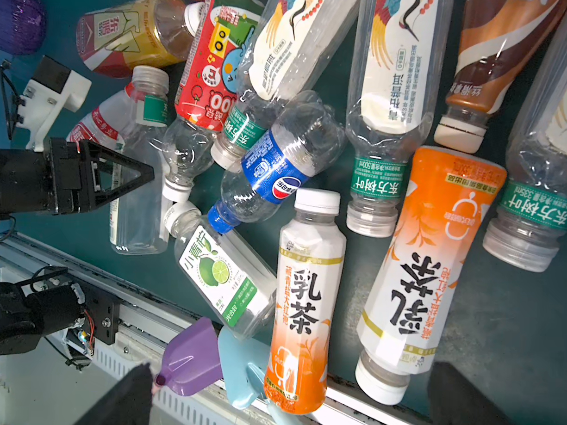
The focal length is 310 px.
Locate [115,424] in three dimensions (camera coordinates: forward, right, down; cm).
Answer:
(7.7, -4.1, 4.8)

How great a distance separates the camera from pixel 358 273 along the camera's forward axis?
29.5cm

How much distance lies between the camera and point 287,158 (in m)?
0.26

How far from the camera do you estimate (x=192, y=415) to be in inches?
16.09

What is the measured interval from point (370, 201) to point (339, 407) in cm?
20.3

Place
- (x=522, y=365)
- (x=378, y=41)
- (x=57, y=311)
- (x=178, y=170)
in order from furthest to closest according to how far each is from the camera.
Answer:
1. (x=57, y=311)
2. (x=178, y=170)
3. (x=522, y=365)
4. (x=378, y=41)

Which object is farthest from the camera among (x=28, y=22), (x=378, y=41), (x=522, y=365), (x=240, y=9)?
(x=28, y=22)

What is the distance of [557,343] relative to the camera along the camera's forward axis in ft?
0.75

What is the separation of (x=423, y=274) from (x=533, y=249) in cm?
6.8

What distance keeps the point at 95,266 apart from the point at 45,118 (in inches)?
10.54

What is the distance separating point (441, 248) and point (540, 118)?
0.302 ft

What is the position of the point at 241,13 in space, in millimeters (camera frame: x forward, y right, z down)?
(278, -38, -169)

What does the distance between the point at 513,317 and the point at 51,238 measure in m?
0.67

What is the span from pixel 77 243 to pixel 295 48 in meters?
0.47

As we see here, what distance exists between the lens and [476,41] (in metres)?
0.20

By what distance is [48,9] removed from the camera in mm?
516

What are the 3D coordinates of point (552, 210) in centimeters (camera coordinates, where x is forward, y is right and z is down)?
(19.1, 16.6, -0.1)

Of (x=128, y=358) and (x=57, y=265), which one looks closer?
(x=128, y=358)

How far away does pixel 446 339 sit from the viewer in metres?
0.26

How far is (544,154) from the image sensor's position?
18.4 cm

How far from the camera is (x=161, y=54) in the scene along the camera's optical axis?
341 mm

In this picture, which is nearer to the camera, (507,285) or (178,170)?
(507,285)

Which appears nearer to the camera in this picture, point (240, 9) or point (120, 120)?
point (240, 9)
